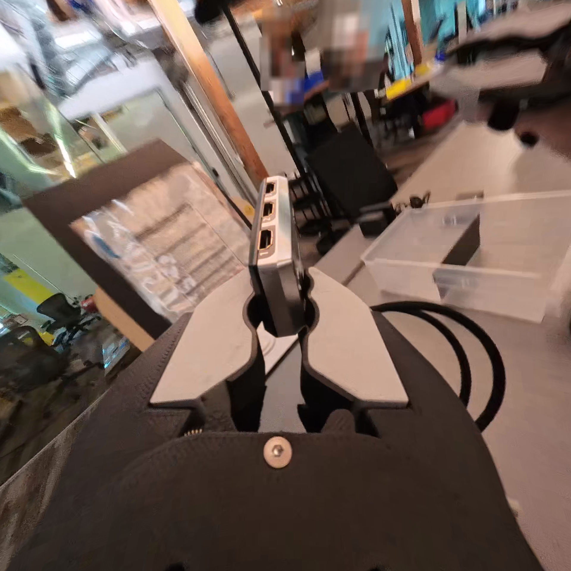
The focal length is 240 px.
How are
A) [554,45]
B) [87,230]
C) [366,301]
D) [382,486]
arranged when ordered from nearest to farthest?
[382,486] < [554,45] < [87,230] < [366,301]

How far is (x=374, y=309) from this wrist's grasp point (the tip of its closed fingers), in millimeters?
113

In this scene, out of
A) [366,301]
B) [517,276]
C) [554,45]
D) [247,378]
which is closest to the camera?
[247,378]

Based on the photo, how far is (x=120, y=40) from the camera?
8.595 feet

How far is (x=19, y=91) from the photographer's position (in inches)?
82.11

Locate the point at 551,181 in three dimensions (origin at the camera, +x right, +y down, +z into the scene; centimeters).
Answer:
(66.8, -26.1, 60.2)

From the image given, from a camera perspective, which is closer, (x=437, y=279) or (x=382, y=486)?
(x=382, y=486)

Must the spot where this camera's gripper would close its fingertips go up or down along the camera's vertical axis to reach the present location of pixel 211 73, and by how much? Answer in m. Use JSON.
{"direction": "up", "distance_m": 2.211}

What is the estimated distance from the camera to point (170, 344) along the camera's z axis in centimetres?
8.0

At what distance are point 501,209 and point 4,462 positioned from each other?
4126mm

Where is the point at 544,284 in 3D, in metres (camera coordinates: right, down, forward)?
(0.329, -0.001, 0.305)

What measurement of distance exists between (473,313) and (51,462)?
3045 mm

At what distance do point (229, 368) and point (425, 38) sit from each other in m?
7.361

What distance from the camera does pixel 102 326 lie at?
4.447 metres

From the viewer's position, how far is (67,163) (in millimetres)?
3983

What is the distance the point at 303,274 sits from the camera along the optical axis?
119mm

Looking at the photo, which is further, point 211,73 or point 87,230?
point 211,73

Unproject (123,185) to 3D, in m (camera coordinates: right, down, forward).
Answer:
(-0.314, -0.194, 0.463)

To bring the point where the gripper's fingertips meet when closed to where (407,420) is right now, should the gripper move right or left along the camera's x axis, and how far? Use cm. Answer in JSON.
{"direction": "right", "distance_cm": 3.1}

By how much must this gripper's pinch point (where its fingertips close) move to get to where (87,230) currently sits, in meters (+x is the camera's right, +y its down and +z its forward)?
(-0.323, -0.081, 0.247)

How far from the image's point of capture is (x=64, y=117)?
266.4 cm

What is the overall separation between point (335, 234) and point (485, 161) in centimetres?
156.6

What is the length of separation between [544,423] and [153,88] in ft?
15.388

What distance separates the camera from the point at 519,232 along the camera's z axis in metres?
0.457

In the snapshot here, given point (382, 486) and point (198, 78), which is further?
point (198, 78)

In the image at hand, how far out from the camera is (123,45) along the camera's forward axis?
8.881 ft
